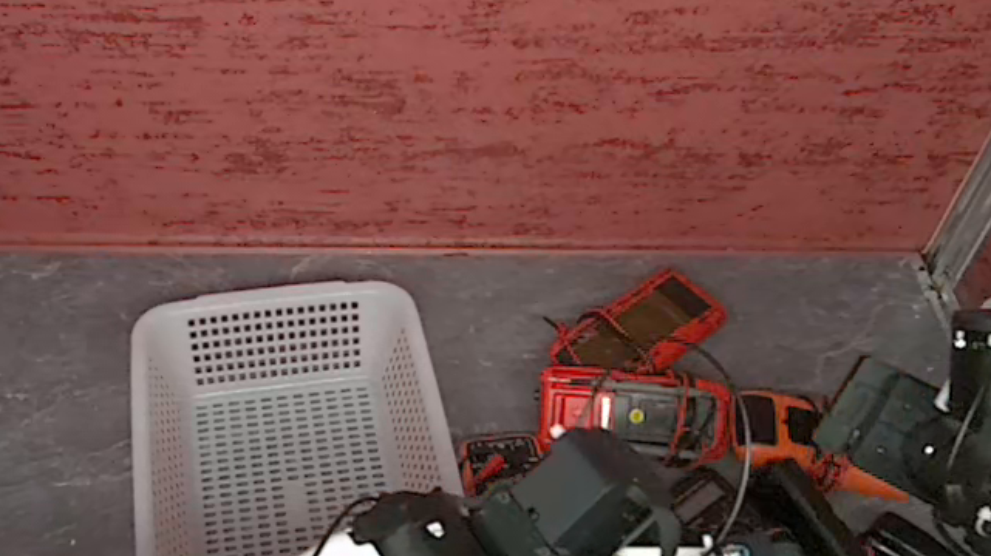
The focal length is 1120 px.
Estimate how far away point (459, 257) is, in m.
1.243
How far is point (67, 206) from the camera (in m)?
1.224
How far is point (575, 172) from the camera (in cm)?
118.4
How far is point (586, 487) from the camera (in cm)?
56.7
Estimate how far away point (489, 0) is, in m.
1.022
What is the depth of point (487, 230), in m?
1.251
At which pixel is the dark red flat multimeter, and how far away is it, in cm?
(647, 326), 113.2 cm
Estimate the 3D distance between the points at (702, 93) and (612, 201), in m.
0.157
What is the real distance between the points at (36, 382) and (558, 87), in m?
0.594
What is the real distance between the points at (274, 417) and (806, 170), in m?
0.621
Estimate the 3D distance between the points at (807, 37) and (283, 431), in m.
0.623
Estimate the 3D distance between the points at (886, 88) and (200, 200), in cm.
70.7
